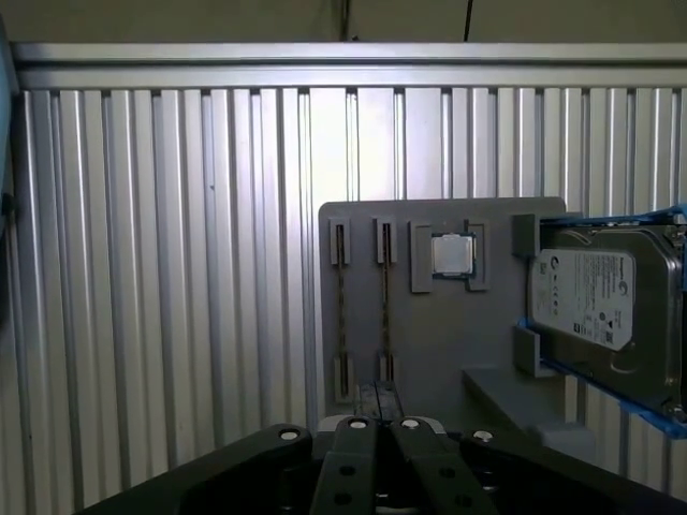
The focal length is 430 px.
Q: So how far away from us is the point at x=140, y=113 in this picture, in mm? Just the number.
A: 340
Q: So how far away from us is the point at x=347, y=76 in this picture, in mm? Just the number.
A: 343
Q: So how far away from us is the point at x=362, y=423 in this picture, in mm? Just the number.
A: 120
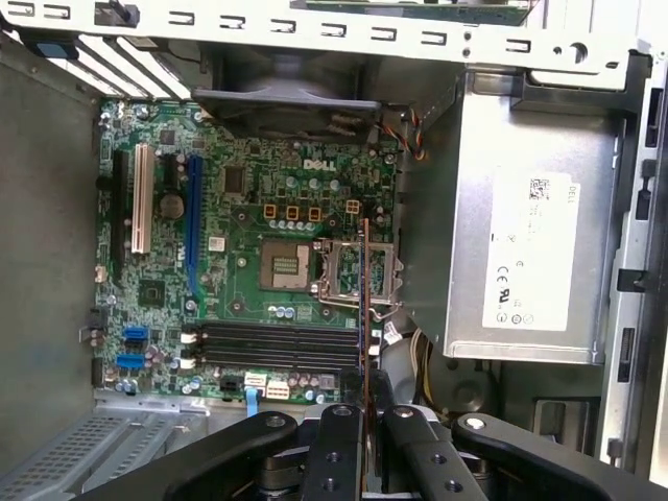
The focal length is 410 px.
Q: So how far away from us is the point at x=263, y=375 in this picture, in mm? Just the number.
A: 348
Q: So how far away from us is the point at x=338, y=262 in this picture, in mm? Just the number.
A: 343
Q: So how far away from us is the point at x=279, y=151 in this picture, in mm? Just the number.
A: 338
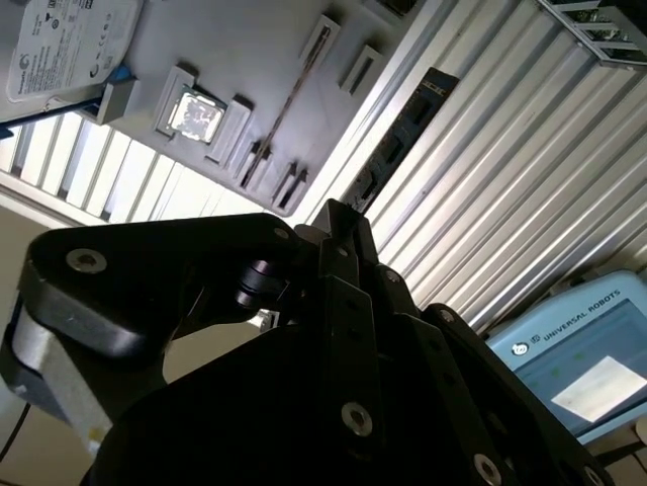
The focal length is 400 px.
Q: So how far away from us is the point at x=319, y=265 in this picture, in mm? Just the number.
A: 105
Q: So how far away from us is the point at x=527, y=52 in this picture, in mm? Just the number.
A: 302
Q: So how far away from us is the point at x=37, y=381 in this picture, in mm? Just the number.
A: 76
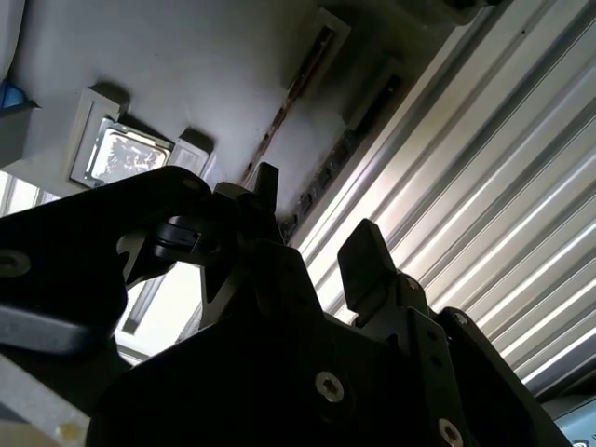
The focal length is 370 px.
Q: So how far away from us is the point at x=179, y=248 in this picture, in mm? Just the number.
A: 102
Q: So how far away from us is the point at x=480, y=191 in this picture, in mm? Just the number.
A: 217
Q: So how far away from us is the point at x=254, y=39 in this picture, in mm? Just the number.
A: 172
